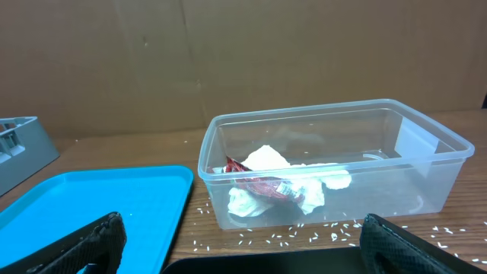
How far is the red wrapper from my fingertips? 19.8 centimetres
